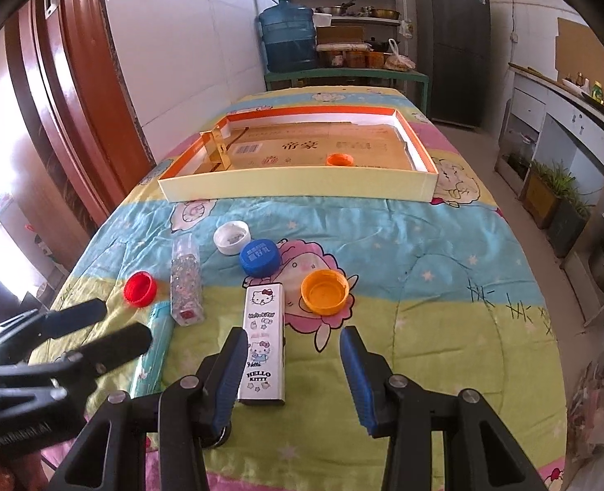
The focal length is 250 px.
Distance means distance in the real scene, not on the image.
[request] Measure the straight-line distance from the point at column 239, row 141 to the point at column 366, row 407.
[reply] Just about 39.2 cm.
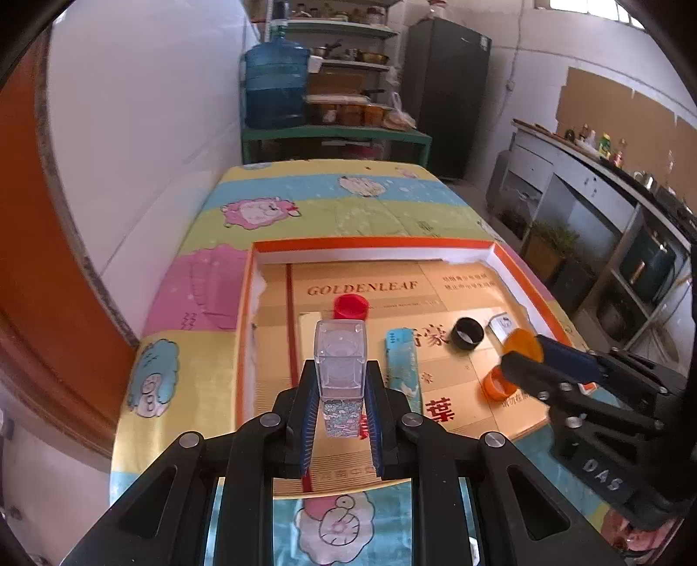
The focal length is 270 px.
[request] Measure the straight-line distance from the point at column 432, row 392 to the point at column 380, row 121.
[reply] Just about 119.4 cm.
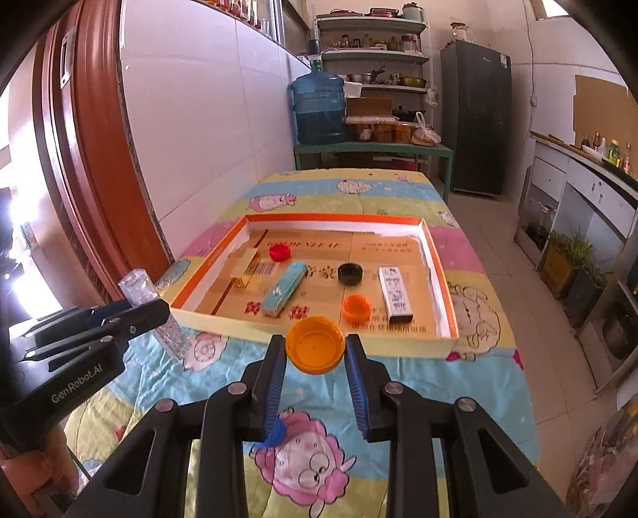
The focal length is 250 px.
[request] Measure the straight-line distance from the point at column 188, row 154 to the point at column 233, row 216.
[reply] Just about 17.0 cm.
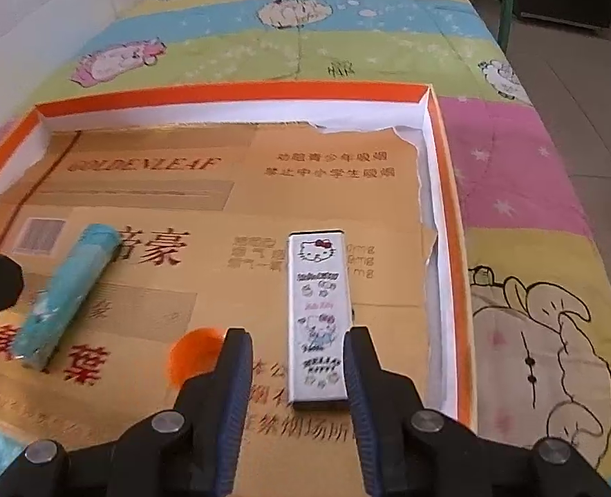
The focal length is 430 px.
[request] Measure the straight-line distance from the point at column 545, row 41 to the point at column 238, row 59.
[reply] Just about 182.4 cm.
